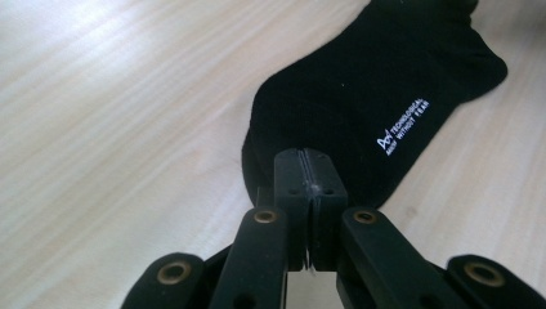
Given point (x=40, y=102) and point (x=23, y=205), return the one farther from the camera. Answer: Point (x=40, y=102), I'd say.
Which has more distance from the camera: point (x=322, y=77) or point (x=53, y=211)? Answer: Point (x=322, y=77) is the farther one.
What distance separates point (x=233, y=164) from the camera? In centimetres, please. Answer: Approximately 14.9 centimetres.
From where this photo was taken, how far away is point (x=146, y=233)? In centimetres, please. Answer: About 13.1 centimetres from the camera.
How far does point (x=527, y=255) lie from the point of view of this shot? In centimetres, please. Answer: That's 14.1 centimetres.
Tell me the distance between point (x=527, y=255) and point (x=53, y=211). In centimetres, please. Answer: Close to 23.5 centimetres.
